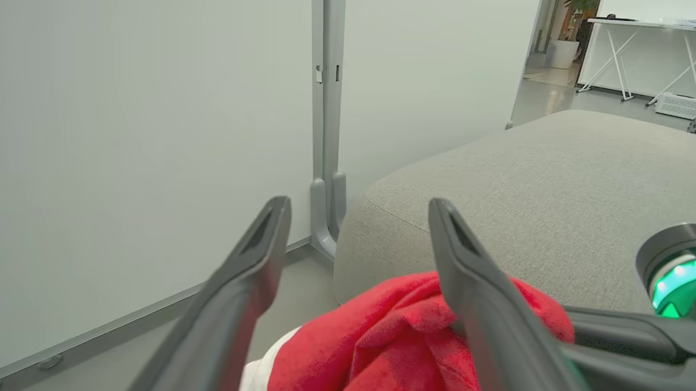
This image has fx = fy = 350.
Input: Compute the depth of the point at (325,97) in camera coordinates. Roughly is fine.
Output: About 79 centimetres.
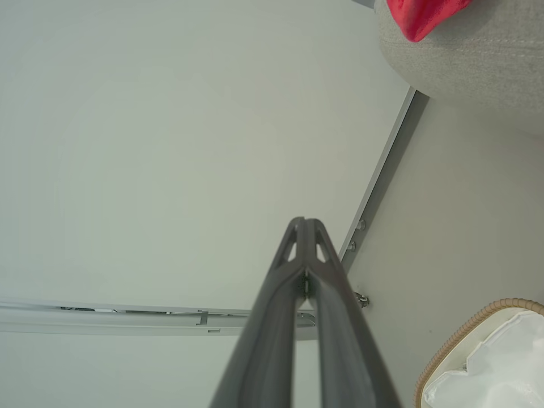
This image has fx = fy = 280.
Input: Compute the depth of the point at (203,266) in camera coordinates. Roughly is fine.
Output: About 88 centimetres.
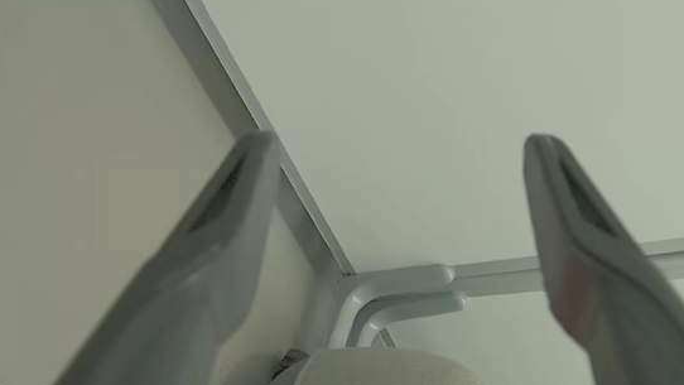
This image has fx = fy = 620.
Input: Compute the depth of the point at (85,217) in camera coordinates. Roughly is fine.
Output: About 64 centimetres.
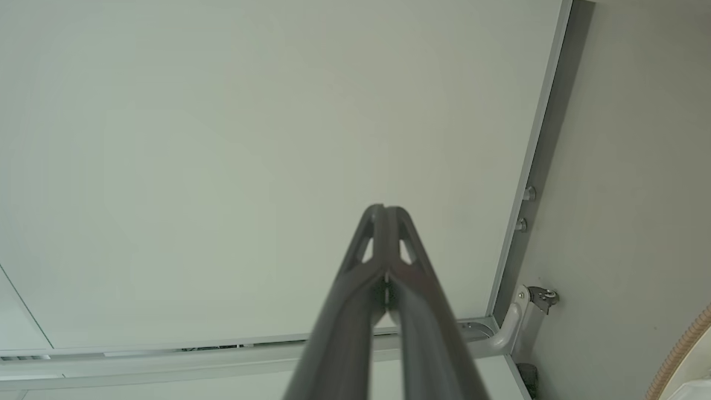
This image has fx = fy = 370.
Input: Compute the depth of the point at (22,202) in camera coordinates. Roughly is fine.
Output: About 72 centimetres.
